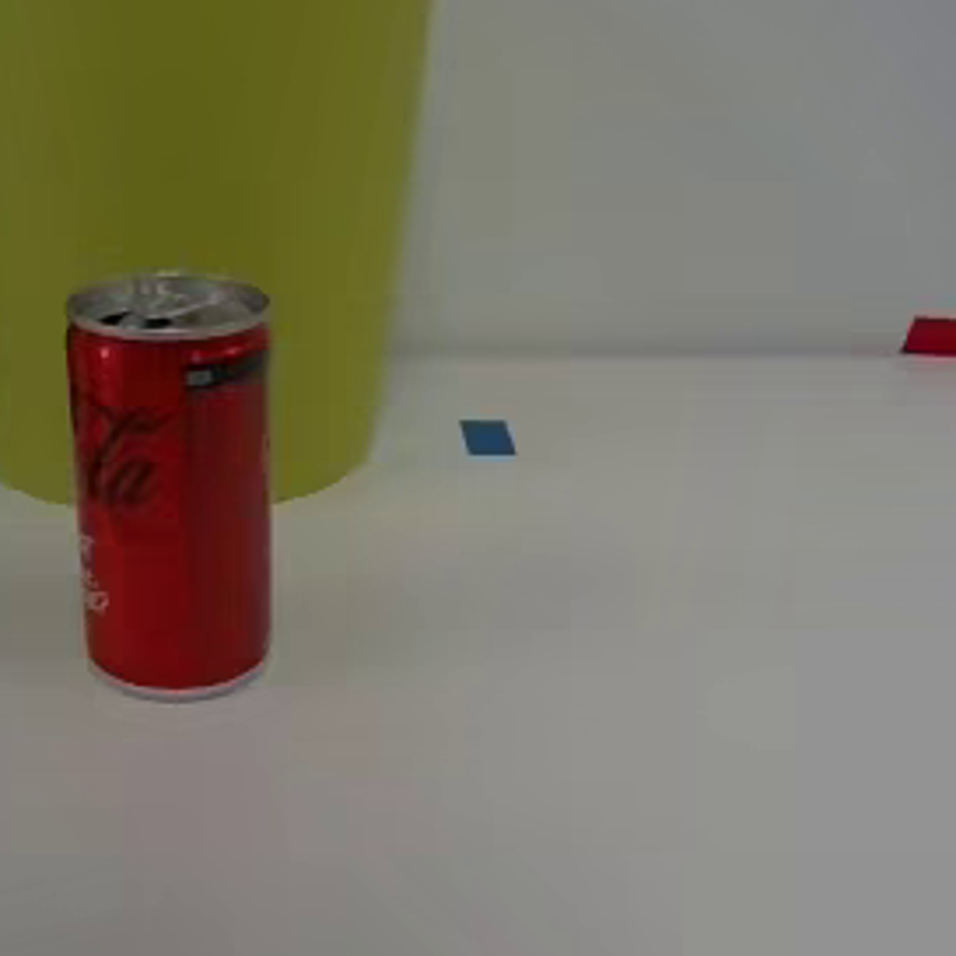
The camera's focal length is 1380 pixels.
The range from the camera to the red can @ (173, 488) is 13.6 inches.
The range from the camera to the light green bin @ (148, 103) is 15.9 inches.
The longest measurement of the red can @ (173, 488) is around 4.4 inches.
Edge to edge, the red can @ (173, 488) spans 2.0 inches.
